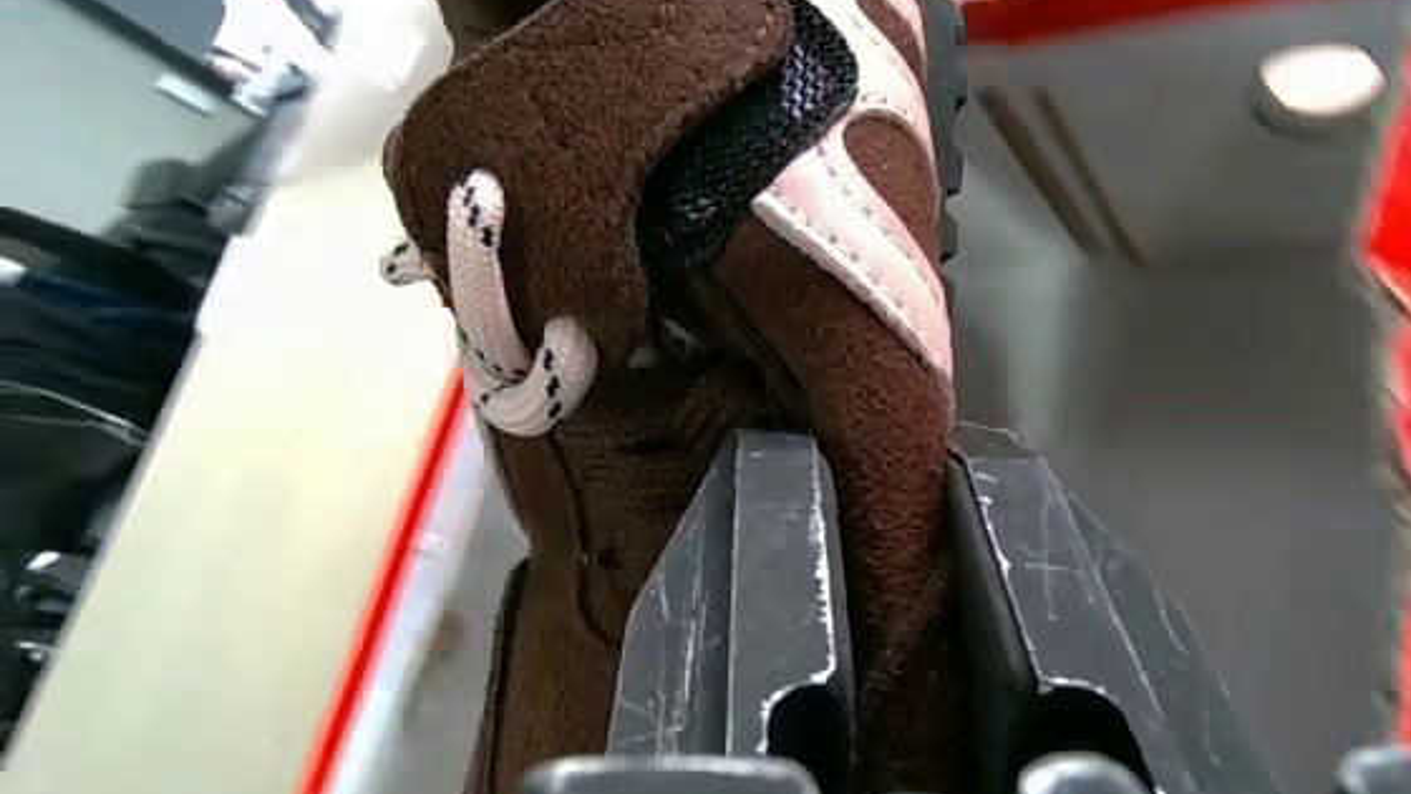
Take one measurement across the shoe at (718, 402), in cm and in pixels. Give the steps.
Physical span ≈ 4.7 cm
Endpoints: (476, 405), (952, 401)
Span in the image = √((952 - 476)² + (405 - 401)²) = 476 px
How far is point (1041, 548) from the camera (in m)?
0.072
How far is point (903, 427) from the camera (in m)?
0.085
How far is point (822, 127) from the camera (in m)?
0.091
